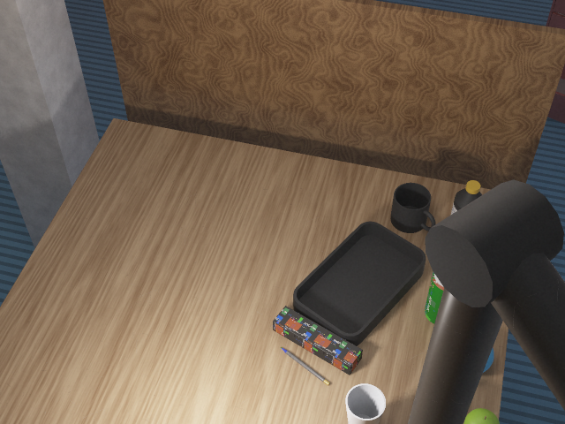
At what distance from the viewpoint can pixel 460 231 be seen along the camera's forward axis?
2.823ft

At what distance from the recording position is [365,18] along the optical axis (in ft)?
5.940

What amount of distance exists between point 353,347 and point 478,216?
0.817 m

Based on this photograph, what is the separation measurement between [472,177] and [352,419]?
838mm

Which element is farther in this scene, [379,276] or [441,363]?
[379,276]

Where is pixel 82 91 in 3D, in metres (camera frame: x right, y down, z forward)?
(-0.624, -0.376, 2.519)

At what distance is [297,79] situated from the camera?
1.997 metres

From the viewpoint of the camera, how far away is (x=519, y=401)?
8.265 ft

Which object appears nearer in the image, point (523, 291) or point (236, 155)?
point (523, 291)

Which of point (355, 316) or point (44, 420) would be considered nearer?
point (44, 420)

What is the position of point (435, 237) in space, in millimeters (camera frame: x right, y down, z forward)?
(171, 28, 902)

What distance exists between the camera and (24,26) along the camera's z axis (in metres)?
2.114

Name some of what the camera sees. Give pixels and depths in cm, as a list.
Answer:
- tray (359, 282): 179.0 cm
- box (317, 340): 165.4 cm

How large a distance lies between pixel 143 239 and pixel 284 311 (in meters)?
0.399

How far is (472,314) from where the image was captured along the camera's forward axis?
96.0cm

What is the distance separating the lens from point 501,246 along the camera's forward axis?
857mm

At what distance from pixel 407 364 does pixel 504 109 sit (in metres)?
0.656

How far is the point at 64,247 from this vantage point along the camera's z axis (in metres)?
1.864
